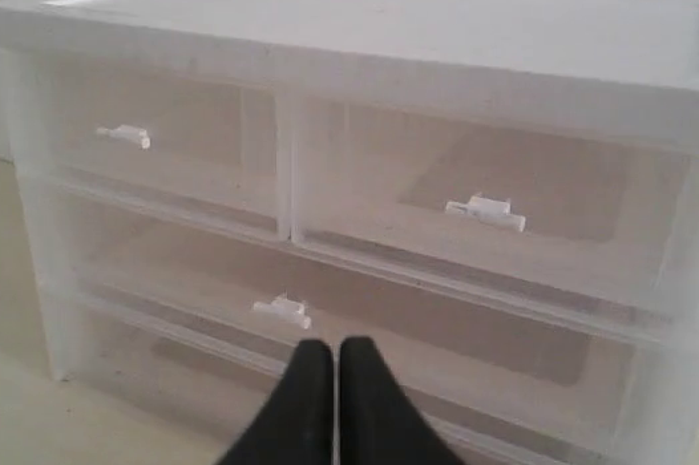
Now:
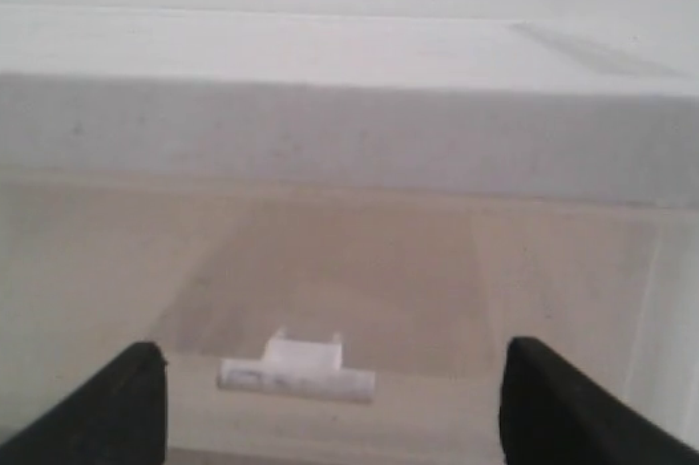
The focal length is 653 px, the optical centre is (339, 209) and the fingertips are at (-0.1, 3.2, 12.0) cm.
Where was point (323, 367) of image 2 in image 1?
[498, 211]
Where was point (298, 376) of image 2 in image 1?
[484, 212]
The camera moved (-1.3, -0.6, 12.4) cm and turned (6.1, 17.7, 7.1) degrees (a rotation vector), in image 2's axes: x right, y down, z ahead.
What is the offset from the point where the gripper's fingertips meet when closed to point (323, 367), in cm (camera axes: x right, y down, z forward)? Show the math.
Same point in image 1: (498, 211)
Lens distortion: small
Corrected for the turn = (498, 211) rotated by (-6.1, -17.7, -7.1) degrees = (297, 273)
Shift in y = 273 - 367 = -94 px
Pixels from centre = 273 - 209 = 64 px
Depth = (focal length * move down - pixels from centre * move ahead) / shift = (653 * (-0.6) - 64 * 12.4) / (-94) = (-391.8 - 793.6) / (-94) = -1185.4 / (-94) = 12.6 cm
Right of the camera = (x - centre x) * depth / focal length = (323 - 339) * 12.6 / 653 = -0.3 cm
Down from the camera = (y - centre y) * depth / focal length = (367 - 209) * 12.6 / 653 = 3.0 cm
Offset = (right, down, depth) - fingertips = (-0.3, 3.0, 12.6) - (-0.1, 3.2, 12.0) = (-0.2, -0.2, 0.6) cm
Would closing now pinch that exact spot? maybe
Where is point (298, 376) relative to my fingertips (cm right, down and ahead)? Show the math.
Same point in image 1: (484, 212)
Lens distortion: small
Corrected for the turn = (484, 212) rotated by (-6.1, -17.7, -7.1) degrees = (284, 276)
Shift in y = 276 - 376 = -100 px
Pixels from centre = 276 - 209 = 67 px
Depth = (focal length * move down - pixels from centre * move ahead) / shift = (653 * (-0.6) - 67 * 12.4) / (-100) = (-391.8 - 830.8) / (-100) = -1222.6 / (-100) = 12.2 cm
Right of the camera = (x - centre x) * depth / focal length = (298 - 339) * 12.2 / 653 = -0.8 cm
Down from the camera = (y - centre y) * depth / focal length = (376 - 209) * 12.2 / 653 = 3.1 cm
Offset = (right, down, depth) - fingertips = (-0.8, 3.1, 12.2) - (-0.1, 3.2, 12.0) = (-0.7, -0.1, 0.2) cm
Would closing now pinch that exact spot? yes
